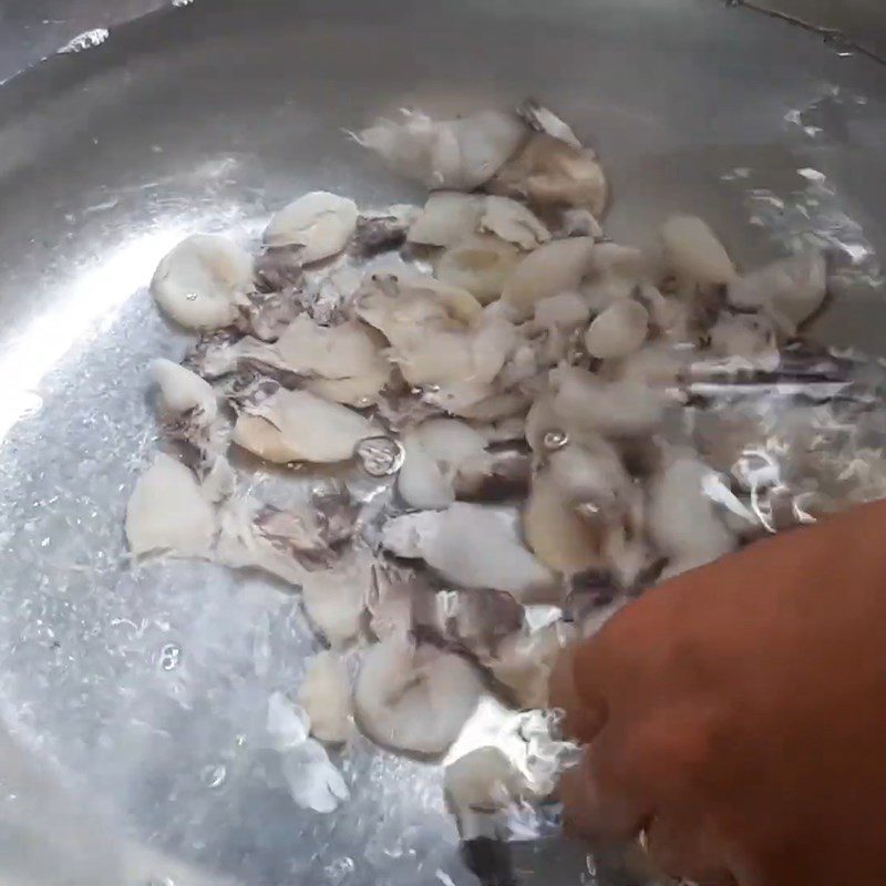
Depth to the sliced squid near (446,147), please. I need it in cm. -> Its depth is about 61.9 cm.
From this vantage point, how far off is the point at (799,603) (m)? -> Roughly 0.395 m from the viewpoint.
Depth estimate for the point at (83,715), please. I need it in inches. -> It's roughly 21.9 in from the lens.
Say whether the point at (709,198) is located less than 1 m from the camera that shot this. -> yes
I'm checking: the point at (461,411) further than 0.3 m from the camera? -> yes
